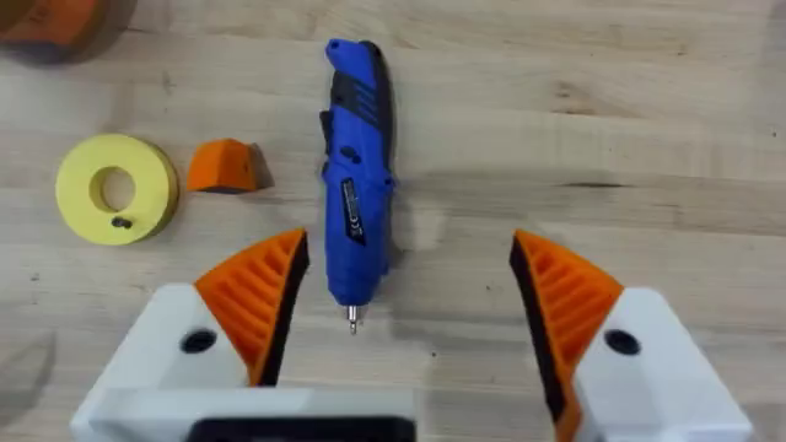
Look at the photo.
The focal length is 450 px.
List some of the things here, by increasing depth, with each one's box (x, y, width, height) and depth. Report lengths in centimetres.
- small orange plastic block: [187, 139, 71, 55]; 31.0 cm
- blue electric screwdriver: [321, 39, 73, 295]; 33.8 cm
- yellow ring: [55, 134, 123, 112]; 35.7 cm

